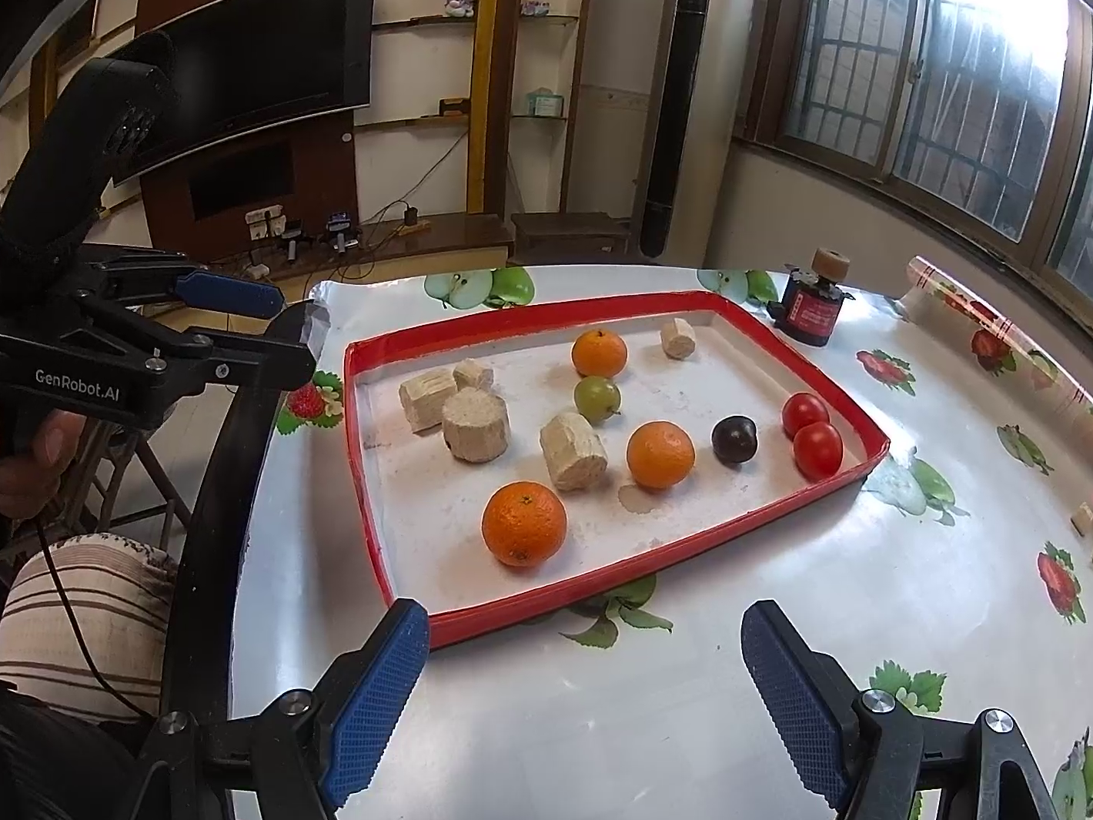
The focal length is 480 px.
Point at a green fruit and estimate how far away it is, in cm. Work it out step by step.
Location: (598, 397)
Edge pixels: (585, 378), (609, 417)
Span in pixels = sqrt((609 - 585)^2 + (417 - 378)^2) = 46 px
Physical span ≈ 2.7 cm
Depth = focal length * physical span / span in pixels = 480 * 2.7 / 46 = 28.2 cm
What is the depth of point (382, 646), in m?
0.09
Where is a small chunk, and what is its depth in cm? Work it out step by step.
Location: (422, 397)
Edge pixels: (403, 409), (456, 390)
Span in pixels = sqrt((456 - 403)^2 + (409 - 390)^2) = 56 px
Physical span ≈ 3.1 cm
Depth = focal length * physical span / span in pixels = 480 * 3.1 / 56 = 26.6 cm
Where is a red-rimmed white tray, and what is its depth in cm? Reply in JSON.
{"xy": [422, 501], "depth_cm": 22.3}
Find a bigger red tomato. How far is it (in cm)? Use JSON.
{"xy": [816, 446], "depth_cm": 25.2}
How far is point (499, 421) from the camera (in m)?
0.23
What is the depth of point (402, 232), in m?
1.63
